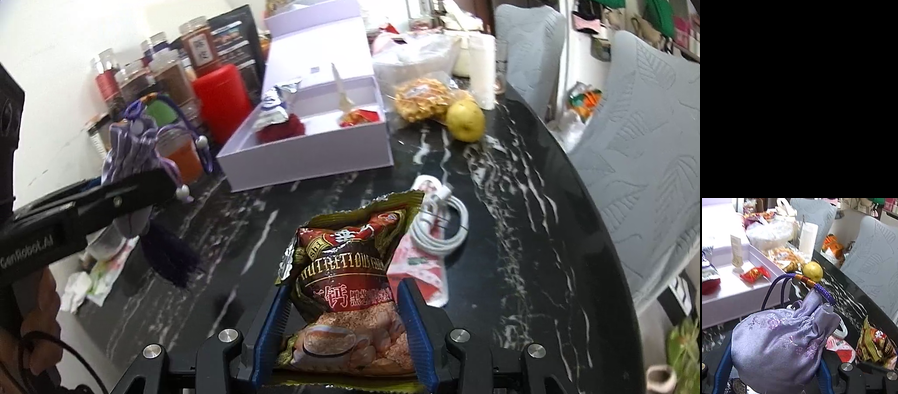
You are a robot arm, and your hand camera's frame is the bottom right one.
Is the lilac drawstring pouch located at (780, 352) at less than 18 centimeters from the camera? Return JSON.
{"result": true}
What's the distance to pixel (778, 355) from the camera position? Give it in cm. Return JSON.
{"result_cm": 8.2}
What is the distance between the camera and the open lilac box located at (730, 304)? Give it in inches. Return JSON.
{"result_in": 10.7}
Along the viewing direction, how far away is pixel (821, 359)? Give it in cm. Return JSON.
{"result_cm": 8.9}
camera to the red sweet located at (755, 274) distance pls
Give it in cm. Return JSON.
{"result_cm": 37.9}
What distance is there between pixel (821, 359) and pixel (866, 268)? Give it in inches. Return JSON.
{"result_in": 27.4}
